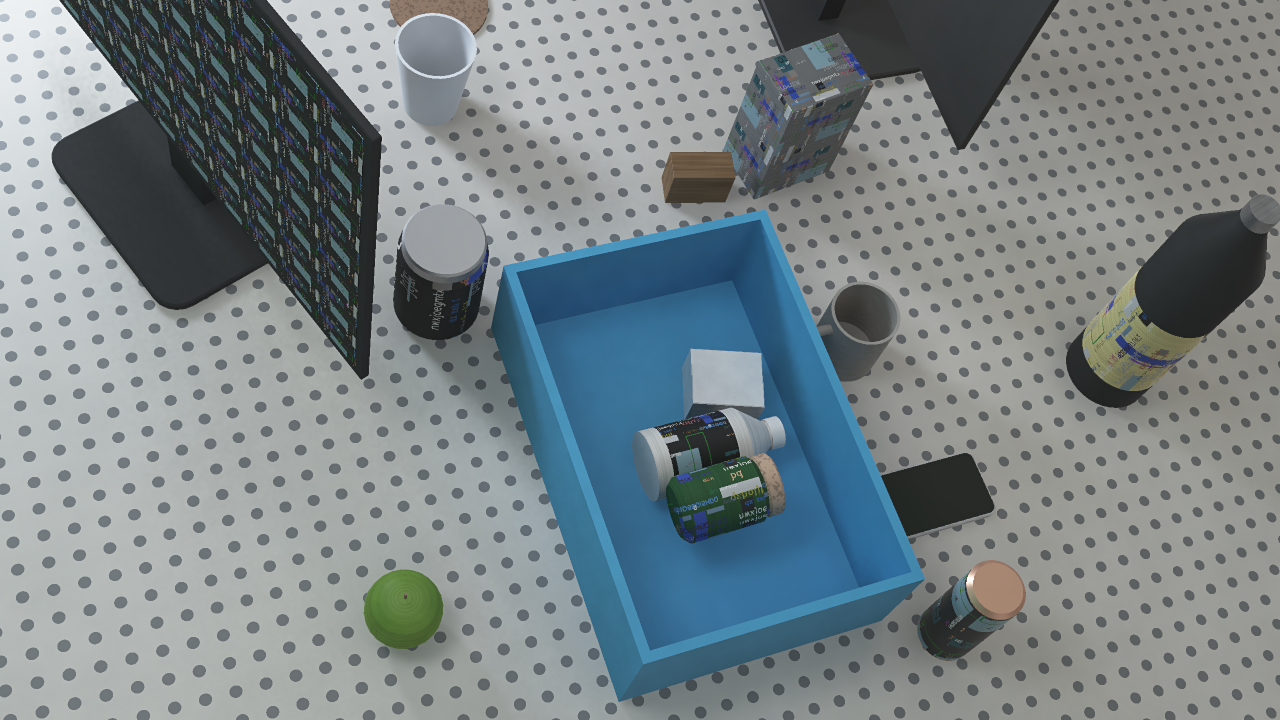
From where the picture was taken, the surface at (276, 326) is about 1.46 m away.
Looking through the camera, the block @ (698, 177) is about 1.57 m away.
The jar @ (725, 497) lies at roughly 1.36 m from the camera.
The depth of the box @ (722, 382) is 1.47 m.
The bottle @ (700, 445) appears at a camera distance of 1.41 m.
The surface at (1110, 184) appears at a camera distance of 1.72 m.
